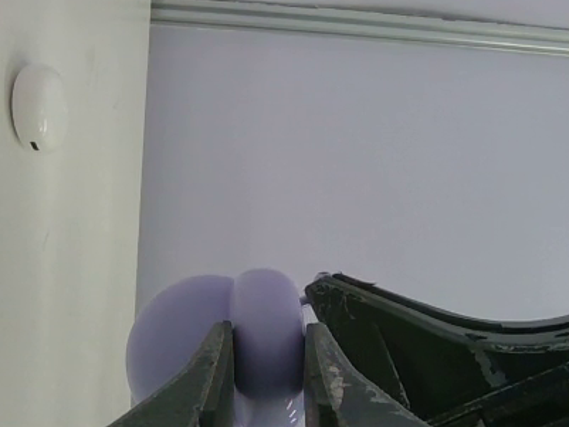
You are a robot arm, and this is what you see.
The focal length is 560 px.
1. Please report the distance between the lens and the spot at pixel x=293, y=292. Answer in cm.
15.2
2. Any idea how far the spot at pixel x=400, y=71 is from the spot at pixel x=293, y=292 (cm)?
76.1
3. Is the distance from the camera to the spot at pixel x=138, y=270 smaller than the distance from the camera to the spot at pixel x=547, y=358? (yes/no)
No
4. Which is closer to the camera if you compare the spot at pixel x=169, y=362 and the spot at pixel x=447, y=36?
spot at pixel x=169, y=362
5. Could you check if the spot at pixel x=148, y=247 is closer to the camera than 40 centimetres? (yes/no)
No
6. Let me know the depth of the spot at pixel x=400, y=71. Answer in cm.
85.5
